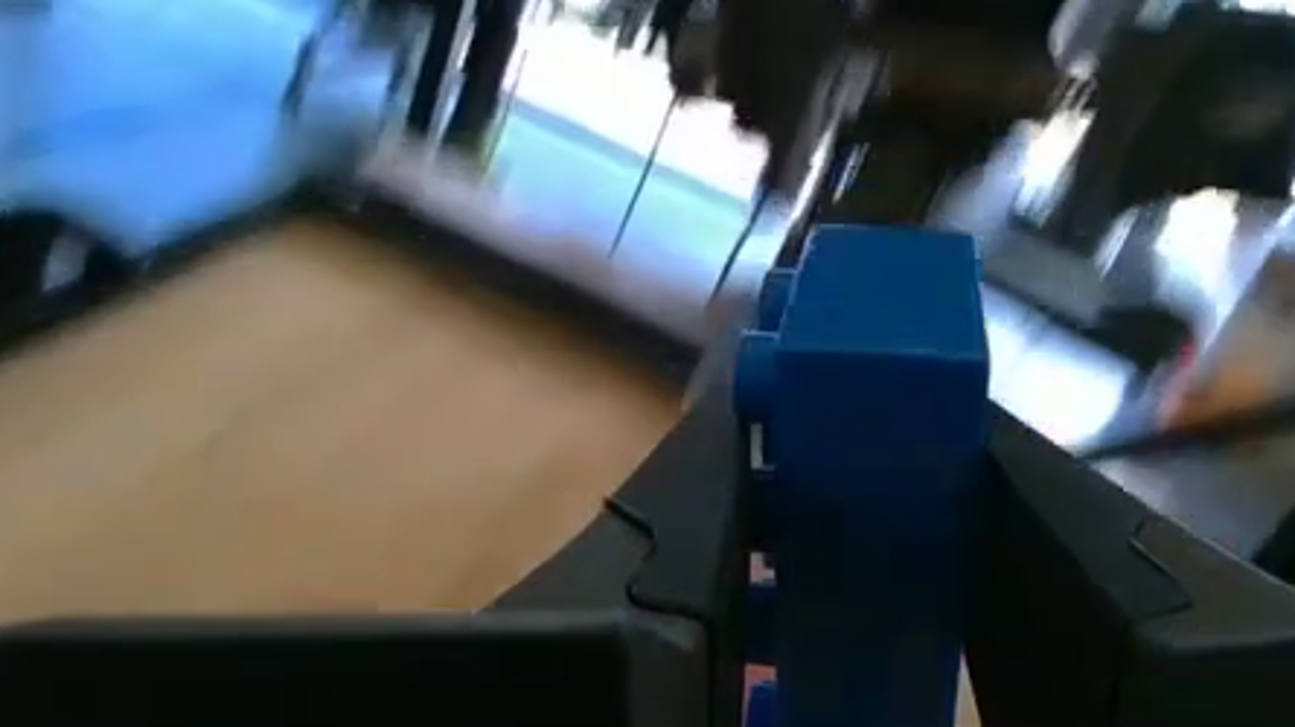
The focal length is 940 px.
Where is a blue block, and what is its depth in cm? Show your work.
Pixel: (859, 487)
Edges: (772, 508), (973, 508)
Apparent size = 973 - 772 = 201 px
Real size ≈ 1.9 cm
Depth = focal length · real size / apparent size = 940 · 1.9 / 201 = 8.9 cm
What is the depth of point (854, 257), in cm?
10.1
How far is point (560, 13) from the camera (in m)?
3.313
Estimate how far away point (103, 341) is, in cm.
49.3
